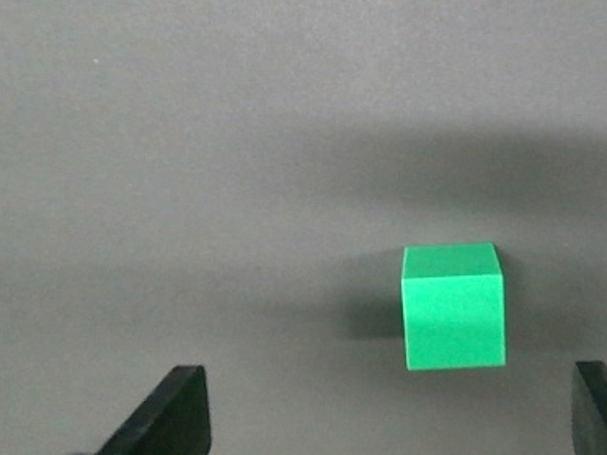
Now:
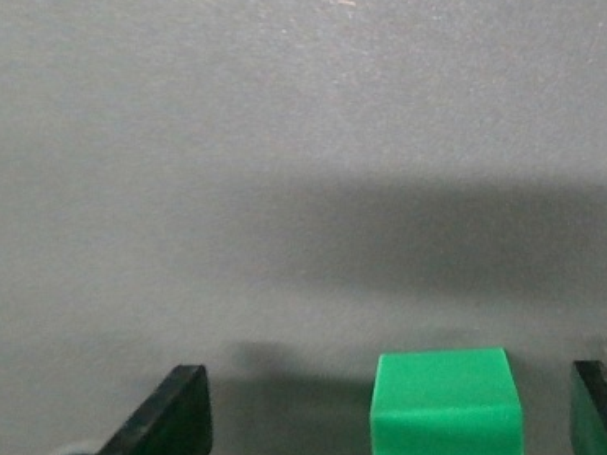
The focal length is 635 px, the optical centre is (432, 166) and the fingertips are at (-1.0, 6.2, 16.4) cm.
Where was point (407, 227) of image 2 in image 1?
[423, 158]
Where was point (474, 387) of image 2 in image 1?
[471, 264]
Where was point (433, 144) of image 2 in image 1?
[443, 97]
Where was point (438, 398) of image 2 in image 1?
[446, 270]
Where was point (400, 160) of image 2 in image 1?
[419, 109]
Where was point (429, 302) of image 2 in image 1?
[440, 211]
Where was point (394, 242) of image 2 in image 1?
[413, 169]
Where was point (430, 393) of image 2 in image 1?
[441, 267]
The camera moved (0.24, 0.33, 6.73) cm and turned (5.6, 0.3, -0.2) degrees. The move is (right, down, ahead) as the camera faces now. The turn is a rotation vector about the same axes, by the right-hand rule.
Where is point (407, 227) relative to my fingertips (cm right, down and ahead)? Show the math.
Same point in image 1: (423, 158)
Lens distortion: small
With the camera's turn undone = (423, 158) rotated by (-5.6, -0.3, 0.2) degrees = (420, 220)
Disparity in x = 420 − 407 = 13 px
Pixels from centre = 420 − 432 = -12 px
Depth = (focal length × move right − pixels from centre × move ahead) ÷ disparity = (635 × 0.24 − (-12) × 6.73) ÷ 13 = (152.4 − (-80.76)) ÷ 13 = 233.16 ÷ 13 = 17.9 cm
Right of the camera = (x − centre x) × depth ÷ focal length = (407 − 432) × 17.9 ÷ 635 = -0.7 cm
Down from the camera = (y − centre y) × depth ÷ focal length = (227 − 166) × 17.9 ÷ 635 = 1.7 cm
Offset = (right, down, depth) − fingertips = (-0.7, 1.7, 17.9) − (-1.0, 6.2, 16.4) = (0.3, -4.5, 1.5) cm
Between the fingers? no
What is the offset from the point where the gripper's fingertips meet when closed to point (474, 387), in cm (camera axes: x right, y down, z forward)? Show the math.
Same point in image 1: (471, 264)
Lens distortion: small
With the camera's turn undone = (471, 264) rotated by (-5.6, -0.3, 0.2) degrees = (468, 329)
Disparity in y = 329 − 387 = -58 px
Pixels from centre = 329 − 166 = 163 px
Depth = (focal length × move down − pixels from centre × move ahead) ÷ disparity = (635 × 0.33 − 163 × 6.73) ÷ (-58) = (209.55 − 1096.99) ÷ (-58) = -887.44 ÷ (-58) = 15.3 cm
Right of the camera = (x − centre x) × depth ÷ focal length = (474 − 432) × 15.3 ÷ 635 = 1.0 cm
Down from the camera = (y − centre y) × depth ÷ focal length = (387 − 166) × 15.3 ÷ 635 = 5.3 cm
Offset = (right, down, depth) − fingertips = (1.0, 5.3, 15.3) − (-1.0, 6.2, 16.4) = (2.0, -0.9, -1.1) cm
Between the fingers? maybe
